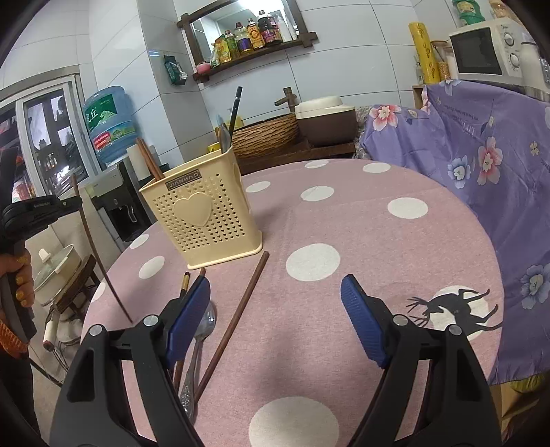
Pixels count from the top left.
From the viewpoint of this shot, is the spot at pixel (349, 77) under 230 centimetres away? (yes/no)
yes
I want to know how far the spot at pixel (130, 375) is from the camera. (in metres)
roughly 0.162 metres
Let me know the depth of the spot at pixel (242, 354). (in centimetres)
roughly 17.9 centimetres
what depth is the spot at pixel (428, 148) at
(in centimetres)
roughly 60.1 centimetres
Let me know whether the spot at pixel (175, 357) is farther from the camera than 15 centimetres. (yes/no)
no
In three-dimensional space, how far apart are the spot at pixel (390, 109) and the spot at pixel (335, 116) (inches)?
roughly 8.9 inches
